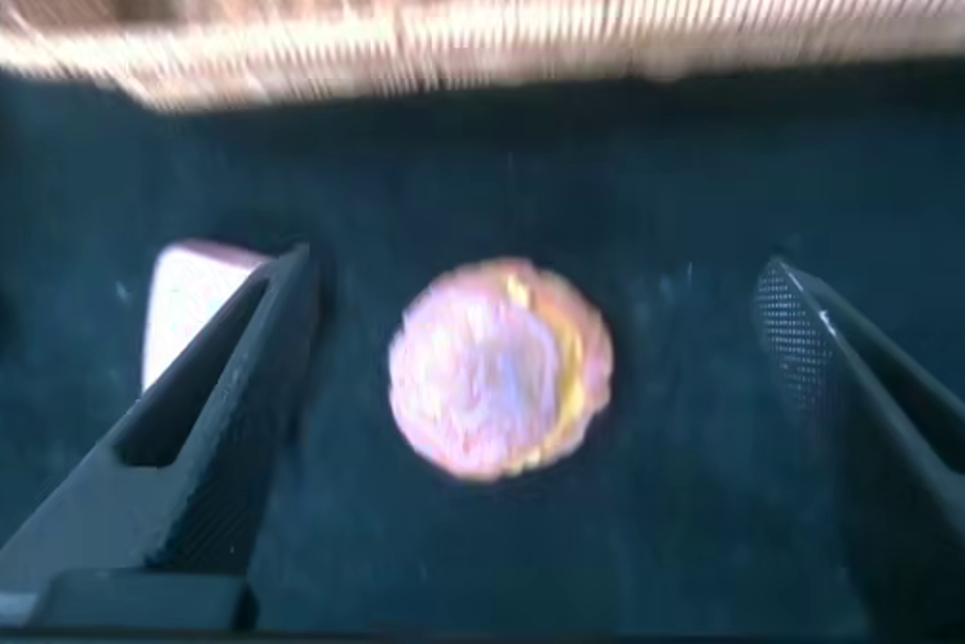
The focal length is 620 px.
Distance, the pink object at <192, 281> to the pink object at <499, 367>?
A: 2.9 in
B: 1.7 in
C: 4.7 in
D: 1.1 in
C
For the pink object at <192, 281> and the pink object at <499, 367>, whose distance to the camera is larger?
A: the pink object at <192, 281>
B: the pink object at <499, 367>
A
